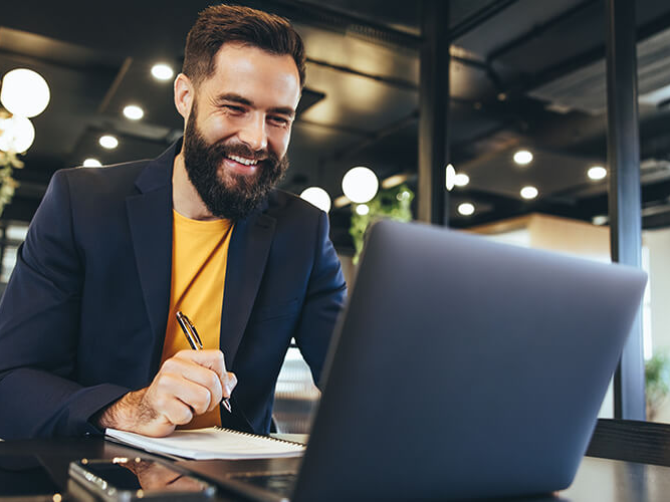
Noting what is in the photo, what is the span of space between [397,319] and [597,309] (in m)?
0.23

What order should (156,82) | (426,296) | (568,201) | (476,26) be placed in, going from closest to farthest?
(426,296), (476,26), (156,82), (568,201)

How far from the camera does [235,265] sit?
1.32m

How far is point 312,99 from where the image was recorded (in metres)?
4.31

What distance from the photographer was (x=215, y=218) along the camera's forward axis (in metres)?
1.39

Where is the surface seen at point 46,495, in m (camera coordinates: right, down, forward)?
(-0.25, 0.21, 0.53)

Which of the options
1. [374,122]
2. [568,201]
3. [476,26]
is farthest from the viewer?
[568,201]

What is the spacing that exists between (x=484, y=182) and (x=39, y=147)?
17.1 ft

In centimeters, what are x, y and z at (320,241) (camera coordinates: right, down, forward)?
(-3, -2, 145)

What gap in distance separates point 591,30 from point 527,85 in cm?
67

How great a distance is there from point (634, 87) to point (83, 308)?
206cm

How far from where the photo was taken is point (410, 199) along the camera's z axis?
21.5 feet

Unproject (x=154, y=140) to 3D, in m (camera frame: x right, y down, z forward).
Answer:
(-1.87, -1.15, 6.29)

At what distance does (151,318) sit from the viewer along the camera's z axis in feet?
3.92

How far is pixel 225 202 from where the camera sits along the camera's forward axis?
1332 mm

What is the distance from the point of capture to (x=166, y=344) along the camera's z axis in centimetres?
128

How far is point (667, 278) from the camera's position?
10.7m

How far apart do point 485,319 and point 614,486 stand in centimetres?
36

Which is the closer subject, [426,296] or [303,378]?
[426,296]

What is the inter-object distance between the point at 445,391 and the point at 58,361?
34.7 inches

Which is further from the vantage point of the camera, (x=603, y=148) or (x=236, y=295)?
(x=603, y=148)

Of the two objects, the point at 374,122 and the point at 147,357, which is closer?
the point at 147,357

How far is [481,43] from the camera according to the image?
414cm
